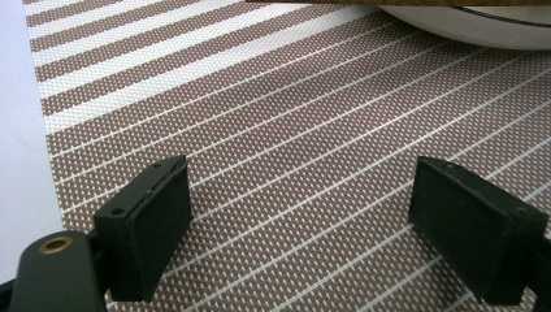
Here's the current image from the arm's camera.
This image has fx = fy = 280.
Operator: distance camera pixel (x=221, y=117)
No need to be exact.
Robot: 12 centimeters
Operator: Camera distance of pixel (x=79, y=297)? No need to be exact.
Robot: 4 centimeters
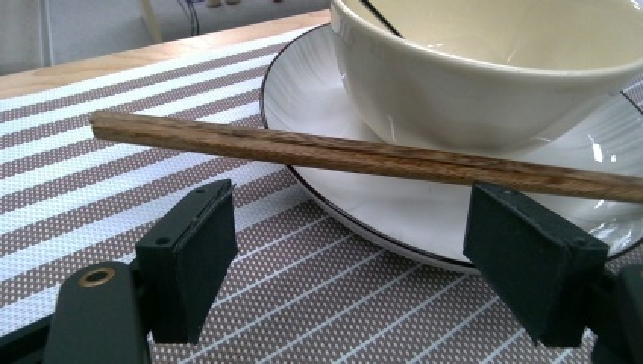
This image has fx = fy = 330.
Operator: distance camera pixel (x=526, y=62)
No need to be exact.
Robot: 17 centimeters
Operator: Camera distance of pixel (x=140, y=196)? No need to be exact.
Robot: 15 centimeters
